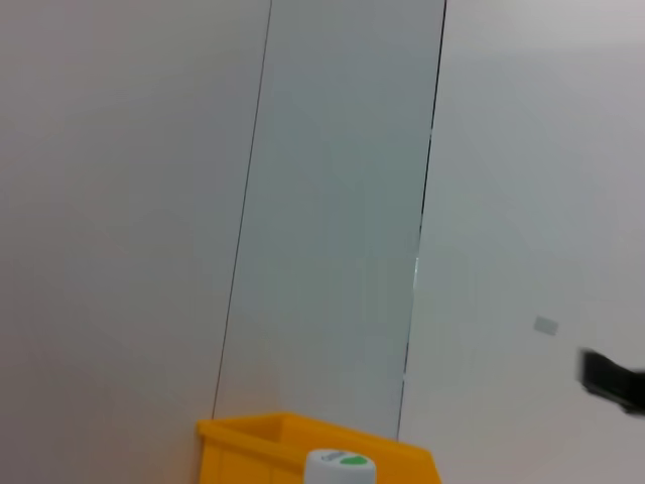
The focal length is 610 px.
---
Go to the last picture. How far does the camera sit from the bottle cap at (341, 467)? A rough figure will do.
0.26 m
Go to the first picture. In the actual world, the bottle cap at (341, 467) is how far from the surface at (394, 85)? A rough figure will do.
0.71 m
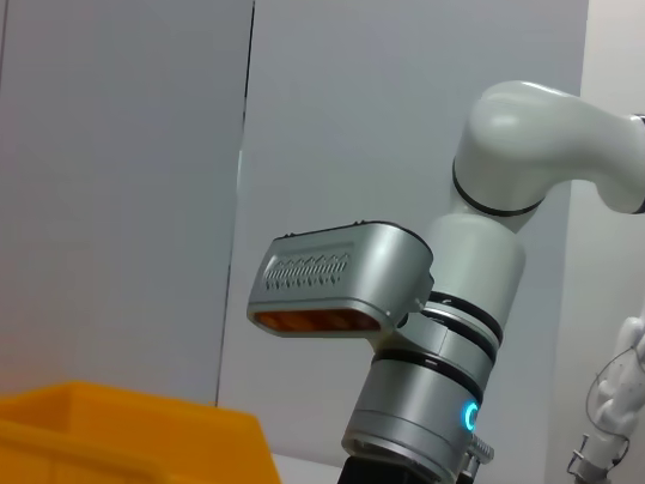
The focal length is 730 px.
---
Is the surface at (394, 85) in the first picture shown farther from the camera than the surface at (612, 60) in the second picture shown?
No
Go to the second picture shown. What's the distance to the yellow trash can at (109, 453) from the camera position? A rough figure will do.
0.48 m
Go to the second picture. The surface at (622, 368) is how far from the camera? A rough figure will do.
1.96 m
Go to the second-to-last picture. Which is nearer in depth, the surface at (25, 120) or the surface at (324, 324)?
The surface at (25, 120)
